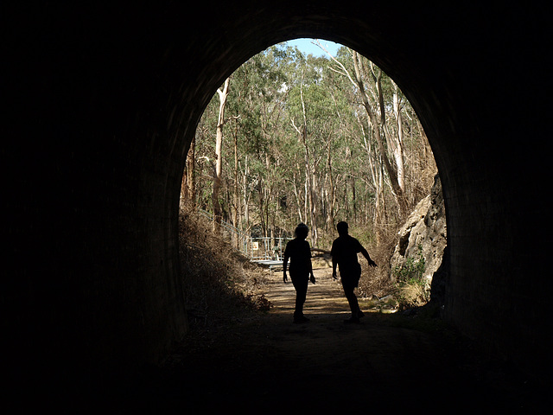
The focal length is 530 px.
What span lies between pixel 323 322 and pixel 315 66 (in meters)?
41.8

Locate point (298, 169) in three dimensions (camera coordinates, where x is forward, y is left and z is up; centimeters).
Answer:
(5166, -214, 373)

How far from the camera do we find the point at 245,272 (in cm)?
2066

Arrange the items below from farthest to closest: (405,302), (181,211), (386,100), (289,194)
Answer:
1. (289,194)
2. (386,100)
3. (181,211)
4. (405,302)

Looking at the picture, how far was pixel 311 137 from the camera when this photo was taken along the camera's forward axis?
157 ft

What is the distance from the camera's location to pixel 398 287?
46.2 ft

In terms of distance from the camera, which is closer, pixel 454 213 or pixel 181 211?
pixel 454 213

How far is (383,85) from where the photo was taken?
34250 millimetres

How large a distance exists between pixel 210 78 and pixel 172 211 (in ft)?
6.86

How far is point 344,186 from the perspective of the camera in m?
60.9

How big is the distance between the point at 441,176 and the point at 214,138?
3090 centimetres

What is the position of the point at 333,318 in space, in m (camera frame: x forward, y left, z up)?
(11.12, -1.18, -2.32)

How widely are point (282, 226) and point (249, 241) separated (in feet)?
88.7

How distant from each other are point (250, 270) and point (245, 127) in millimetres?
17215

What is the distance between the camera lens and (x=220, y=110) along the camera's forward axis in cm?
2661

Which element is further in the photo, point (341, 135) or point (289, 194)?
point (289, 194)

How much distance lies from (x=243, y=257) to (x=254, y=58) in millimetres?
19482

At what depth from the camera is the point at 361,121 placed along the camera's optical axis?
4559 cm

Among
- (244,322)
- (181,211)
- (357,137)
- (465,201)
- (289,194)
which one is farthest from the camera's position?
(289,194)

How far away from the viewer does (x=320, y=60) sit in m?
48.1

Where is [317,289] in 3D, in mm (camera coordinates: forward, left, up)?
(22125, -1704, -3390)

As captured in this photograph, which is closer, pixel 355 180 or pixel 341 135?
pixel 341 135

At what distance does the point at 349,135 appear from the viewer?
48.4 meters
